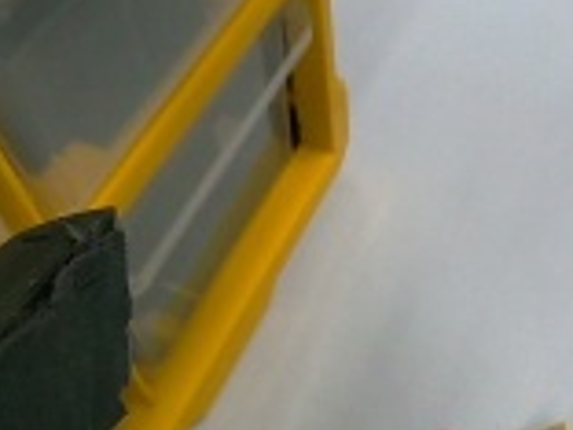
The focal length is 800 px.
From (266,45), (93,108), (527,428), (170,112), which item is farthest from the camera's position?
(527,428)

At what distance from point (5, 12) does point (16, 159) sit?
3.2 centimetres

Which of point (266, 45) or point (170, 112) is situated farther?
point (266, 45)

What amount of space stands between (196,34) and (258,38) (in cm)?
3.2

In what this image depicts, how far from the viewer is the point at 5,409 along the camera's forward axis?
71 millimetres

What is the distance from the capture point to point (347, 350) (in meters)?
0.30

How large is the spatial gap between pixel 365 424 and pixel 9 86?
6.97 inches

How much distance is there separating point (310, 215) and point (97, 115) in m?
0.14

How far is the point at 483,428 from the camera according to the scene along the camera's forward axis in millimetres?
278

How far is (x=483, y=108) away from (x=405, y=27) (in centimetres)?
6.5

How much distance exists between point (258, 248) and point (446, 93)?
12.9 cm

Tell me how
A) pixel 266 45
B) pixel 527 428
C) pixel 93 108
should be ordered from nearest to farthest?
pixel 93 108 < pixel 266 45 < pixel 527 428

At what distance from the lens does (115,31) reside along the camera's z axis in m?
0.19

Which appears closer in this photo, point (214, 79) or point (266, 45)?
point (214, 79)

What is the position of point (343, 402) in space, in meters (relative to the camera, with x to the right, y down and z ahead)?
(0.021, 0.068, 0.289)

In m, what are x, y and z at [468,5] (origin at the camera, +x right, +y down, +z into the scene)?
(0.094, -0.107, 0.403)

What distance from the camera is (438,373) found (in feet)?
0.95

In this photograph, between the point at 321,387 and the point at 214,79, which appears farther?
the point at 321,387

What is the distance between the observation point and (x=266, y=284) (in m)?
0.30

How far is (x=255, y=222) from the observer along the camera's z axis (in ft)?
1.01

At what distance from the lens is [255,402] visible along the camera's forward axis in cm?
29.2

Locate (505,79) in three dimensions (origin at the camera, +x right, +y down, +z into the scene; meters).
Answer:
(0.104, -0.064, 0.372)

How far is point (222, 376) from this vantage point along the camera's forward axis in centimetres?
29.1
